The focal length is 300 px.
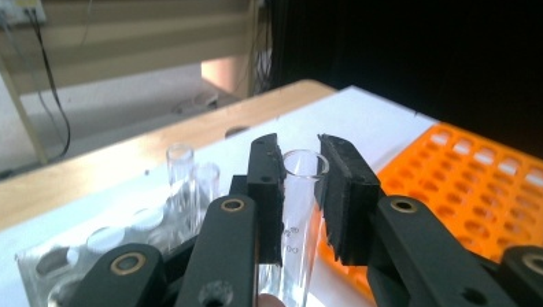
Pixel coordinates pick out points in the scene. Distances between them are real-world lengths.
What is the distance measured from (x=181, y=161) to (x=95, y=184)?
220 mm

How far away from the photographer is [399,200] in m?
0.076

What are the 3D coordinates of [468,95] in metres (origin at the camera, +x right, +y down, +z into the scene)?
(0.631, -0.187, 0.956)

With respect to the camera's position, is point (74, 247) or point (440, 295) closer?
point (440, 295)

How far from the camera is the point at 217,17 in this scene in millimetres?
1536

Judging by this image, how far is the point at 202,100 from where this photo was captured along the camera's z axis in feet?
6.222

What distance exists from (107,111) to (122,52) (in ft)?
1.835

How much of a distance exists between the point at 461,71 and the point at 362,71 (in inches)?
14.53

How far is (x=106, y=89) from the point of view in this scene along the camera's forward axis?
6.586 feet

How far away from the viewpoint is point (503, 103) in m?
0.892

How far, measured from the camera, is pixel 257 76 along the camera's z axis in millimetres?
1779

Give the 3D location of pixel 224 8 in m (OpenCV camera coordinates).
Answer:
(-0.245, -0.748, 1.537)

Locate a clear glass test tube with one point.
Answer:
[295,218]

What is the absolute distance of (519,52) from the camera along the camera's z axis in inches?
32.79

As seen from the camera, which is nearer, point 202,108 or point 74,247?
point 74,247

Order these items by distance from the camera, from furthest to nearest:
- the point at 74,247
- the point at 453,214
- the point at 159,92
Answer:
the point at 159,92 → the point at 453,214 → the point at 74,247

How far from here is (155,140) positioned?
0.404 m

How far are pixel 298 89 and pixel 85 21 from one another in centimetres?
108.4
